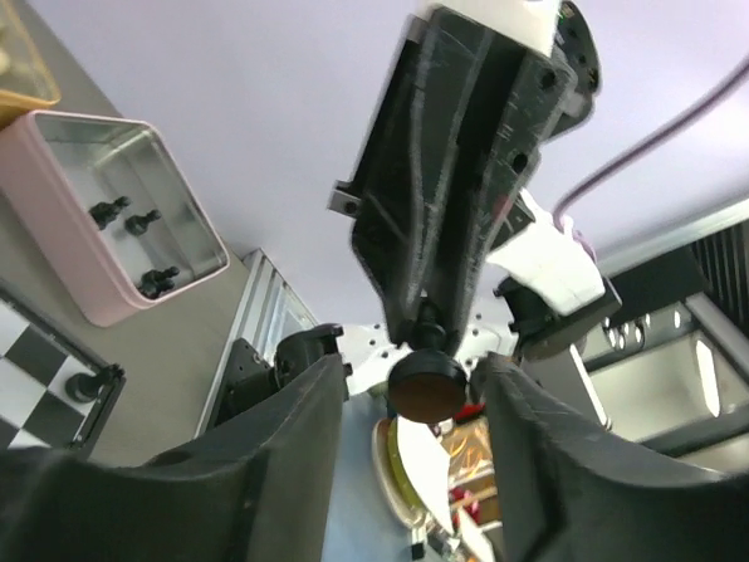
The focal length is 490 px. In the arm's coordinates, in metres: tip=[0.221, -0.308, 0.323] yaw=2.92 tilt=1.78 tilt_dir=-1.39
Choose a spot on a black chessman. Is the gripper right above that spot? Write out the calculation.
Black chessman: pixel (84, 386)
Spot straight below the gripper: (411, 365)
Offset right in the image: about -0.011 m
Offset up in the image: about 0.173 m (as if seen from straight overhead; perspective puts the point's pixel below the landing spot)
Image right, in the arm's axes = (cos(yaw), sin(yaw)) = (cos(2.92), sin(2.92)) = (-0.976, 0.220)
Image up, in the arm's axes = (-sin(yaw), cos(yaw)) = (-0.220, -0.976)
Move = offset right * image right + offset up * image up = -0.011 * (-0.976, 0.220) + 0.173 * (-0.220, -0.976) = (-0.027, -0.171) m
New position = tip + move = (0.221, -0.308) + (-0.027, -0.171) = (0.194, -0.479) m
Length of the move = sqrt((-0.027)^2 + (-0.171)^2) = 0.173 m
Lined up (within 0.02 m)? 0.173 >= 0.02, so no
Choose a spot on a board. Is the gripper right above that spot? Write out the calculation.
Board: pixel (40, 357)
Spot straight below the gripper: (411, 365)
Offset right in the image: about -0.045 m
Offset up in the image: about 0.172 m
Image right, in the arm's axes = (cos(yaw), sin(yaw)) = (cos(2.92), sin(2.92)) = (-0.976, 0.220)
Image up, in the arm's axes = (-sin(yaw), cos(yaw)) = (-0.220, -0.976)
Move = offset right * image right + offset up * image up = -0.045 * (-0.976, 0.220) + 0.172 * (-0.220, -0.976) = (0.006, -0.178) m
New position = tip + move = (0.221, -0.308) + (0.006, -0.178) = (0.227, -0.486) m
Length of the move = sqrt(0.006^2 + (-0.178)^2) = 0.178 m
Lined up (within 0.02 m)? 0.178 >= 0.02, so no
